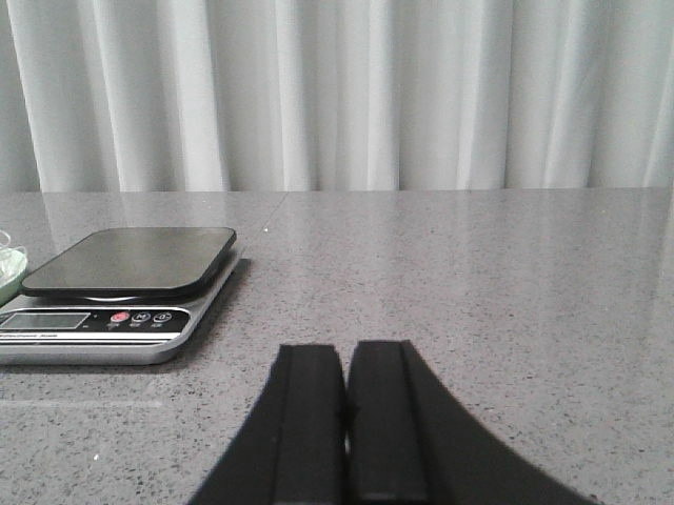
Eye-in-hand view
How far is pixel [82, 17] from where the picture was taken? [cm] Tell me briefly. The range from the camera to pixel [82, 17] is 74.9 cm.
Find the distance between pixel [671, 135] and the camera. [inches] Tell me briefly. Relative to the camera, pixel [671, 135] sits at a depth of 29.1 in.
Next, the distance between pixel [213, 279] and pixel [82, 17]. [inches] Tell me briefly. The segment joining pixel [213, 279] and pixel [82, 17] has a length of 21.9 in.
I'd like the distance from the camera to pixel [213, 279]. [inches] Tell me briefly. The camera sees pixel [213, 279] at a depth of 16.1 in.
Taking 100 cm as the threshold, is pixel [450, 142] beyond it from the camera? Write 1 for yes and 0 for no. 0
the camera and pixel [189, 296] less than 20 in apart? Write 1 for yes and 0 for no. 1
